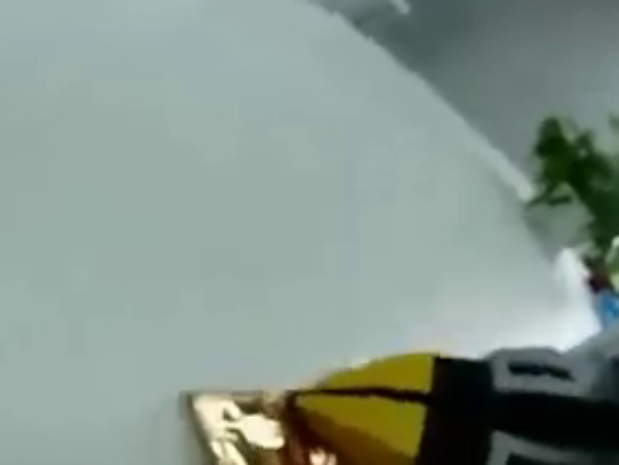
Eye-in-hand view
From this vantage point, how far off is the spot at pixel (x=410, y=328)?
Approximately 26.5 cm.
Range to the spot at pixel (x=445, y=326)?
Approximately 30.2 cm.
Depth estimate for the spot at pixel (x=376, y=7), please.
Approximately 124.4 cm.
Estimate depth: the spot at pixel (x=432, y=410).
Approximately 14.5 cm.
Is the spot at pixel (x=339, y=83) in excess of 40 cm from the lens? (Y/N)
Y.
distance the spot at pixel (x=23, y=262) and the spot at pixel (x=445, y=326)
Approximately 25.7 cm.
